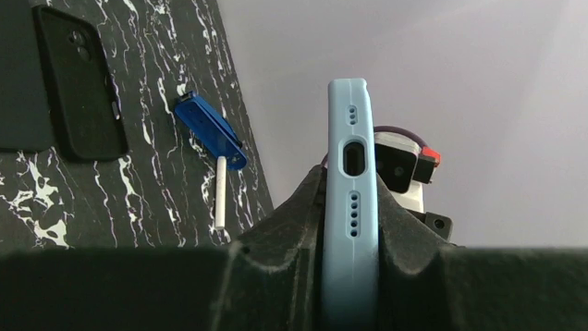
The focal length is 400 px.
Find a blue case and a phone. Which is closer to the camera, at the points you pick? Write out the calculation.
Blue case: at (214, 131), depth ~ 59.5 cm
Phone: at (349, 256), depth ~ 8.2 cm
Depths: 8.2 < 59.5
Answer: phone
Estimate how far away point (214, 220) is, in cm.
55.8
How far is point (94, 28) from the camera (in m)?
0.426
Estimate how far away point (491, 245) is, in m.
0.763
